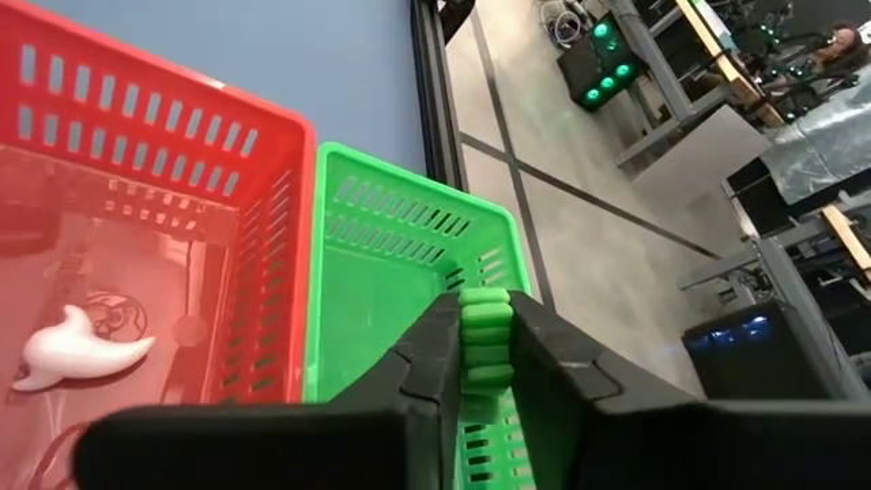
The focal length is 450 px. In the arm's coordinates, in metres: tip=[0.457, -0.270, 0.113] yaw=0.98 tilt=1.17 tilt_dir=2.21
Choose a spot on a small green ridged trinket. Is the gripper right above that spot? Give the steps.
Small green ridged trinket: at (483, 340)
Going straight down, the gripper lands at: (475, 320)
Offset right in the picture ≈ -0.005 m
Offset up in the picture ≈ -0.009 m
Picture right, in the arm's axes = (cos(yaw), sin(yaw)) = (cos(0.98), sin(0.98)) = (0.557, 0.830)
Picture up, in the arm's axes = (-sin(yaw), cos(yaw)) = (-0.830, 0.557)
Move = offset right * picture right + offset up * picture up = -0.005 * (0.557, 0.830) + (-0.009) * (-0.830, 0.557) = (0.005, -0.009) m
New position = tip + move = (0.457, -0.270) + (0.005, -0.009) = (0.462, -0.279) m
Distance to move = sqrt(0.005^2 + (-0.009)^2) = 0.010 m
Lined up (within 0.02 m)? 0.010 < 0.02, so yes
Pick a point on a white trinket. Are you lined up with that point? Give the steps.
White trinket: at (75, 354)
Going straight down, the gripper lands at: (475, 320)
Offset right in the picture ≈ -0.077 m
Offset up in the picture ≈ 0.006 m (as if seen from straight overhead; perspective puts the point's pixel below the landing spot)
Picture right, in the arm's axes = (cos(yaw), sin(yaw)) = (cos(0.98), sin(0.98)) = (0.557, 0.830)
Picture up, in the arm's axes = (-sin(yaw), cos(yaw)) = (-0.830, 0.557)
Move = offset right * picture right + offset up * picture up = -0.077 * (0.557, 0.830) + 0.006 * (-0.830, 0.557) = (-0.048, -0.061) m
New position = tip + move = (0.457, -0.270) + (-0.048, -0.061) = (0.409, -0.331) m
Distance to move = sqrt((-0.048)^2 + (-0.061)^2) = 0.078 m
Lined up (within 0.02 m)? 0.078 >= 0.02, so no
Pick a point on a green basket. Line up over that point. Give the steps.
Green basket: at (395, 259)
Going straight down, the gripper lands at: (475, 320)
Offset right in the picture ≈ 0.036 m (as if seen from straight overhead; perspective puts the point's pixel left of the landing spot)
Offset up in the picture ≈ 0.095 m
Picture right, in the arm's axes = (cos(yaw), sin(yaw)) = (cos(0.98), sin(0.98)) = (0.557, 0.830)
Picture up, in the arm's axes = (-sin(yaw), cos(yaw)) = (-0.830, 0.557)
Move = offset right * picture right + offset up * picture up = 0.036 * (0.557, 0.830) + 0.095 * (-0.830, 0.557) = (-0.059, 0.083) m
New position = tip + move = (0.457, -0.270) + (-0.059, 0.083) = (0.398, -0.187) m
Distance to move = sqrt((-0.059)^2 + 0.083^2) = 0.102 m
Lined up before the move (within 0.02 m)? 0.102 >= 0.02, so no
